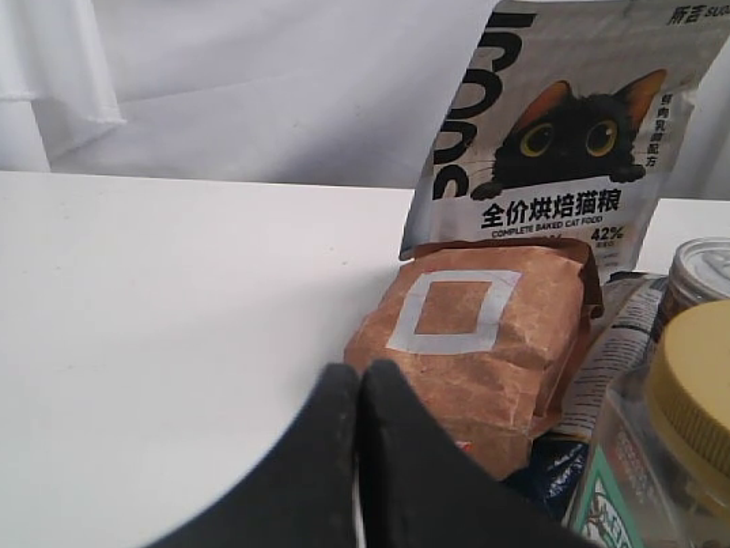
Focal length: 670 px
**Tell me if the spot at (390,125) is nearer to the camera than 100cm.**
Yes.

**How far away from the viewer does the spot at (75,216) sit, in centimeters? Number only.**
58.6

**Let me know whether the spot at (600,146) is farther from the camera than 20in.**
No.

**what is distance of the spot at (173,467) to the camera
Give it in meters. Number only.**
0.358

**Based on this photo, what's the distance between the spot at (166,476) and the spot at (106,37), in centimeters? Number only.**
46.9

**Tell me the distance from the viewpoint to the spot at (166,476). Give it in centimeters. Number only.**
35.3

